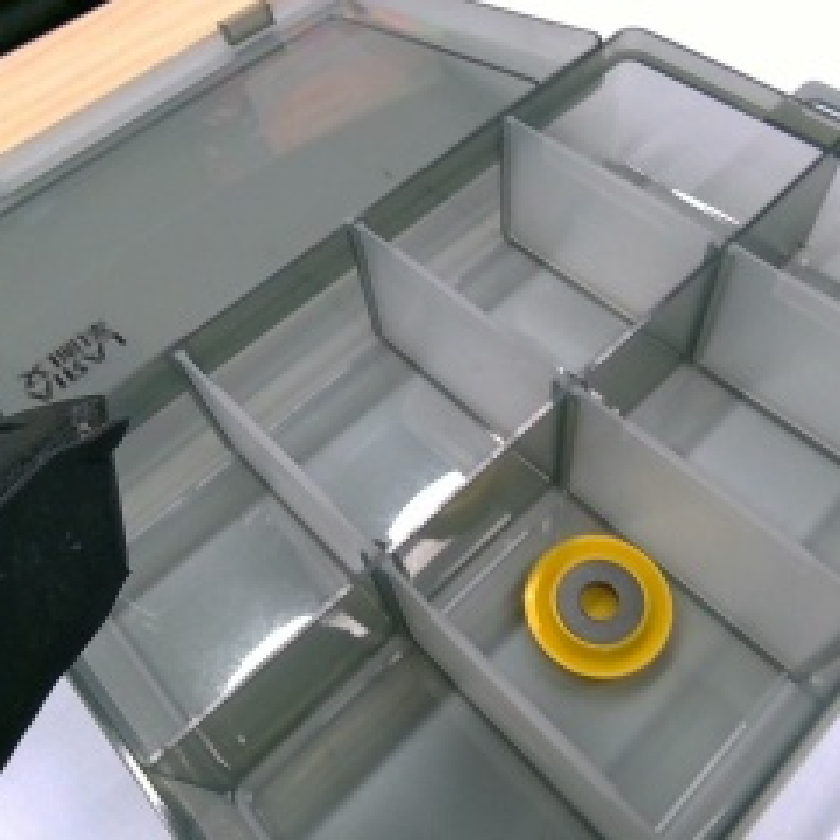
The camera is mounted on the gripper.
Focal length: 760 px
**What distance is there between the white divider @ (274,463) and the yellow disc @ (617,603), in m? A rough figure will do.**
0.08 m

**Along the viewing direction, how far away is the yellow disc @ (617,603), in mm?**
156 mm

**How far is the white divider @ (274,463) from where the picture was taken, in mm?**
147 mm

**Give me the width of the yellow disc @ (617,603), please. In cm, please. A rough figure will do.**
3 cm

